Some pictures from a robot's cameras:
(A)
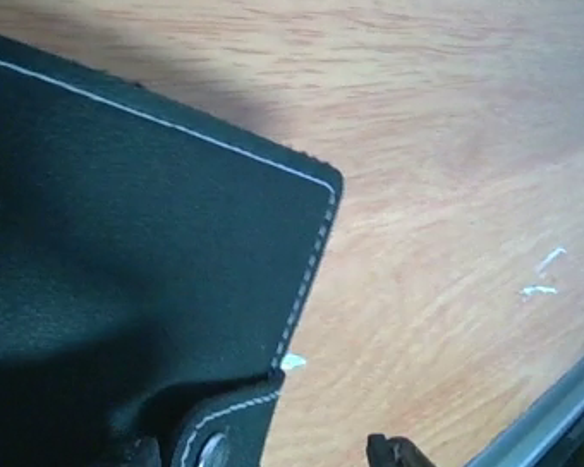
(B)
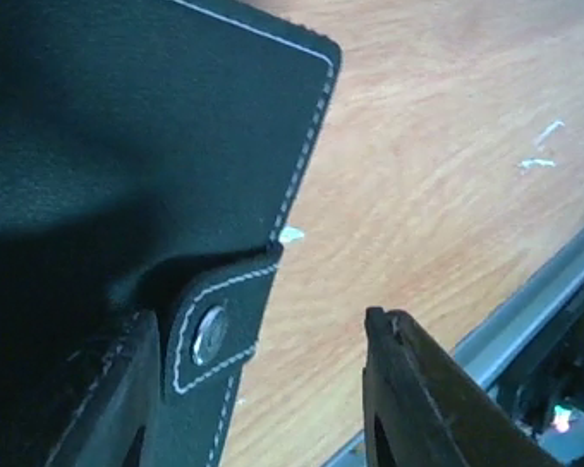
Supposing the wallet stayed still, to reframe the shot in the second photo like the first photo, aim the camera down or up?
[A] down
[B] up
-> [B]
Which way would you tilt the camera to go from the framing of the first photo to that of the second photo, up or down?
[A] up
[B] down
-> [B]
